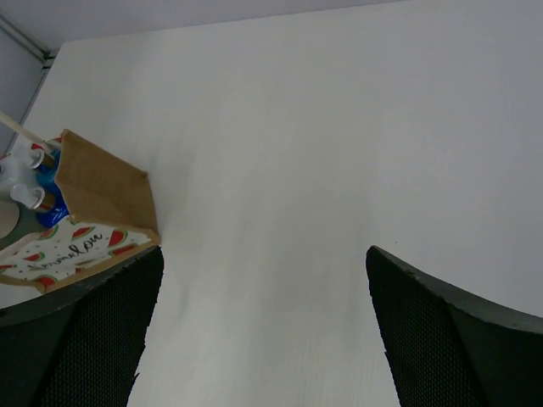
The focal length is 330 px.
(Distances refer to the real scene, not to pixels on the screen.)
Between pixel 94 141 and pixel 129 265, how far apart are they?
0.610 metres

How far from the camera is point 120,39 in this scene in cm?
72.7

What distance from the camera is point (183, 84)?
0.614 m

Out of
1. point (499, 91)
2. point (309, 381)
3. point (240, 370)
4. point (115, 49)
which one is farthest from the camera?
point (115, 49)

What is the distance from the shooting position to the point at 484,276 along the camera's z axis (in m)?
0.361

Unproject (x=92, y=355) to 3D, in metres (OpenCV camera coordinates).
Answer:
(-0.049, 0.041, 0.090)

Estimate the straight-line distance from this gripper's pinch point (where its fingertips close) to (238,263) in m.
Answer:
0.313

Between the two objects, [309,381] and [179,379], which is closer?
[309,381]

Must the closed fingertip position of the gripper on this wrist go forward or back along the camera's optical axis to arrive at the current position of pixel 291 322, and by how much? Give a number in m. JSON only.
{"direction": "forward", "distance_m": 0.256}

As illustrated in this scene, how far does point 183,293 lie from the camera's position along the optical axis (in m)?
0.462

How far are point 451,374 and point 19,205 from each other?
1.628ft

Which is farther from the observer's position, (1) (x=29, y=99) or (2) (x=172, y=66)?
(1) (x=29, y=99)

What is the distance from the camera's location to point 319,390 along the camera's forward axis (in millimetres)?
370

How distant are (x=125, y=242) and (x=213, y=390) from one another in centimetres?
23.4

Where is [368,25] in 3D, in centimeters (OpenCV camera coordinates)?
(15.8, -29.6, 53.7)

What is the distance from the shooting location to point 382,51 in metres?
0.511

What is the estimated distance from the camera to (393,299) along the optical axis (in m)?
0.117

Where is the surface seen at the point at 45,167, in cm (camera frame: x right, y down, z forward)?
(-27.9, -4.8, 40.7)

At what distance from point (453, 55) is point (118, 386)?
1.812 ft

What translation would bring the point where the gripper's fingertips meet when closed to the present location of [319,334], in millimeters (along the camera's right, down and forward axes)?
(60, 131, 241)

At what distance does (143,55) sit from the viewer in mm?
681

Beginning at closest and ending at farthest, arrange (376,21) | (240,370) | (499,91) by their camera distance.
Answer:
(240,370) → (499,91) → (376,21)

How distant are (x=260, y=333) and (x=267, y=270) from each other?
0.260 ft

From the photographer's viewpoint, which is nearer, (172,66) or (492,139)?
(492,139)

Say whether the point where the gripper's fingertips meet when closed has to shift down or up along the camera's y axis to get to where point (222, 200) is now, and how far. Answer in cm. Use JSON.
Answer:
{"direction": "up", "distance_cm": 2.9}

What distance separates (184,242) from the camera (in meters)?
0.492

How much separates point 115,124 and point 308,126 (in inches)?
14.88
